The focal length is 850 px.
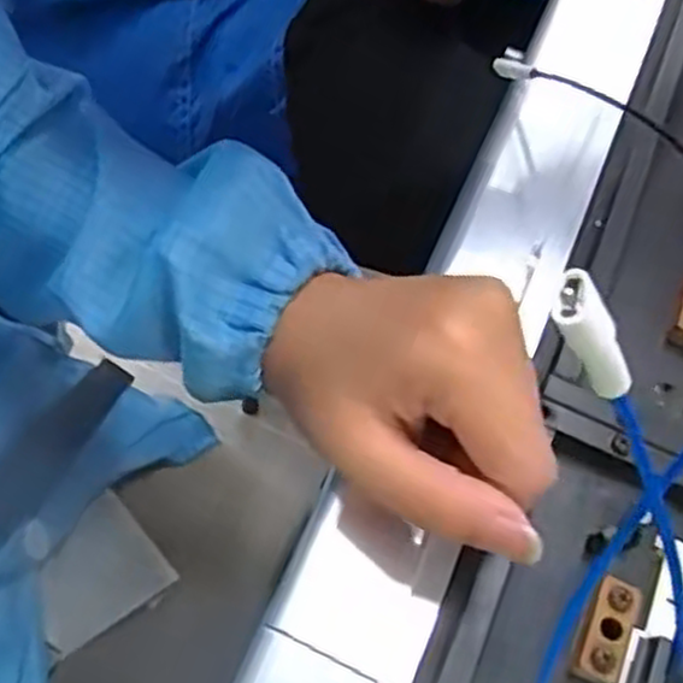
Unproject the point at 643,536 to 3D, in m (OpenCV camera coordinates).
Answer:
(0.099, 0.063, 0.299)

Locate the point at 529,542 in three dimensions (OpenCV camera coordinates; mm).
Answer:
(48, 51, 232)

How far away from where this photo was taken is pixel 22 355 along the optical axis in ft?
1.567

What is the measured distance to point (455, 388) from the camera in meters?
0.236

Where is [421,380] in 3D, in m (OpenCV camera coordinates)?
(0.021, 0.010, 0.241)

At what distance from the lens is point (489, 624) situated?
0.274m

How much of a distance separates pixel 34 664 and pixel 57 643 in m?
0.018

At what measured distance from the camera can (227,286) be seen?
281 millimetres

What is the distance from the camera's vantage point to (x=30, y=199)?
0.309m

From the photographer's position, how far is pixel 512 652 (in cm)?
27.8

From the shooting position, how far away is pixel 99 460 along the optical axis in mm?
478

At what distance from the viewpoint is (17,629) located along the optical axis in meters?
0.407

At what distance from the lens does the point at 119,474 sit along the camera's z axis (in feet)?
1.577
